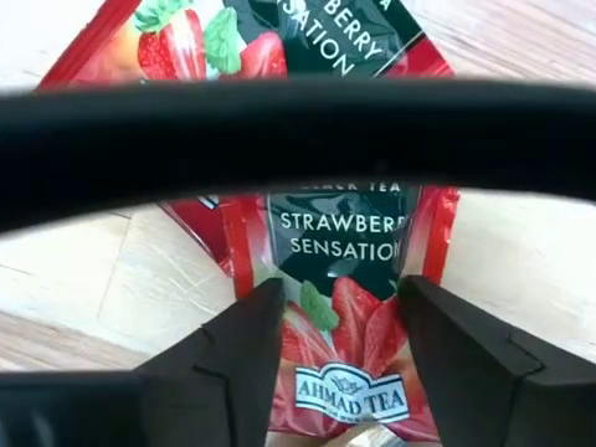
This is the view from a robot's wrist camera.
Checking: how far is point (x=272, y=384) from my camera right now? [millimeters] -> 90 millimeters
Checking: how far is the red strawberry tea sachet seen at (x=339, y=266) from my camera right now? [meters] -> 0.103 meters
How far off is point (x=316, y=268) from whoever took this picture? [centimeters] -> 10.4 centimeters
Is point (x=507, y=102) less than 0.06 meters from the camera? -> no
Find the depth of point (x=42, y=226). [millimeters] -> 111 millimeters
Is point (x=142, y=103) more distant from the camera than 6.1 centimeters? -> yes
